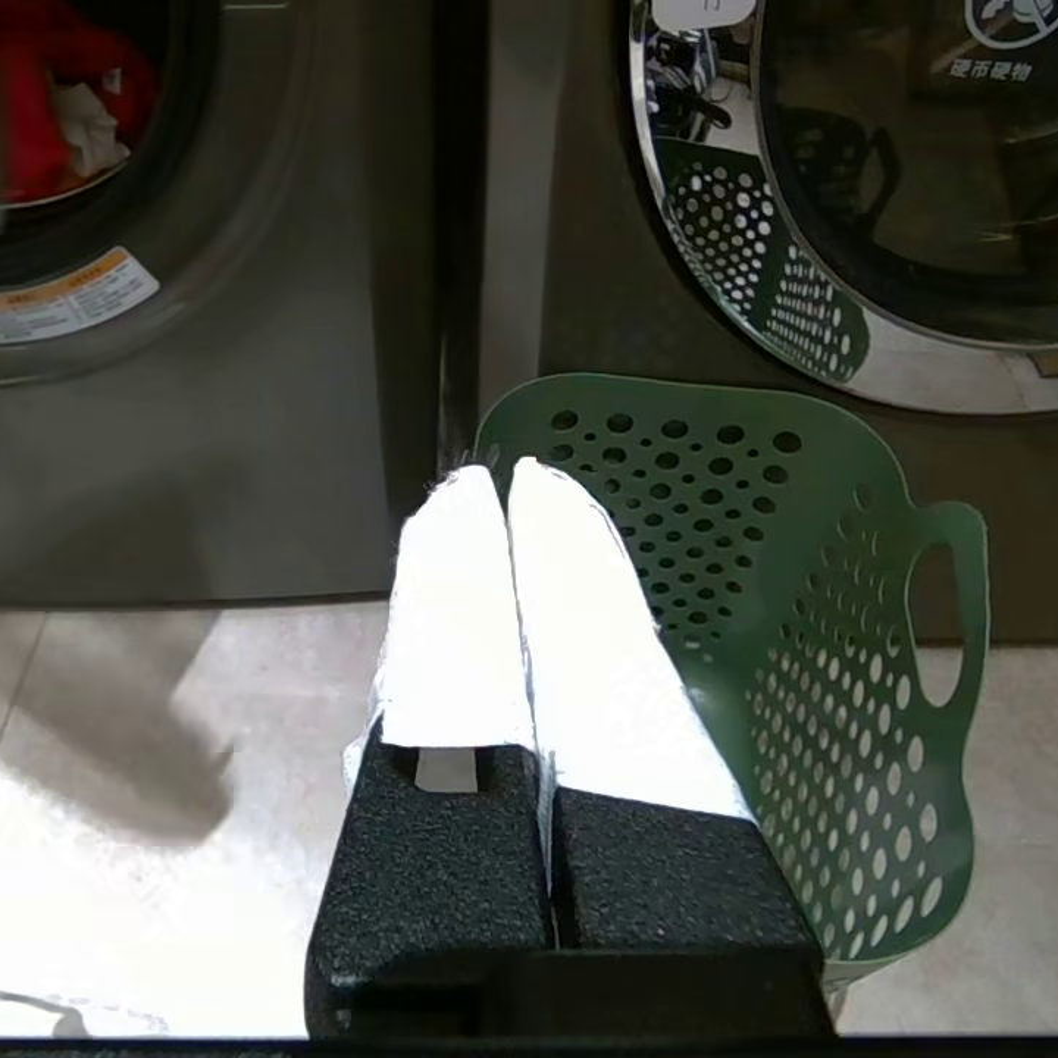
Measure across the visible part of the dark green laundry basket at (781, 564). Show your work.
Real size ~ 34.6 cm
Endpoints: (661, 382), (972, 853)
Apparent size = sqrt((972 - 661)**2 + (853 - 382)**2) = 564 px
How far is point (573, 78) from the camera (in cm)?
52.8
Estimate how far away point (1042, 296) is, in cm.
60.7
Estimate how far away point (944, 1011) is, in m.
0.693
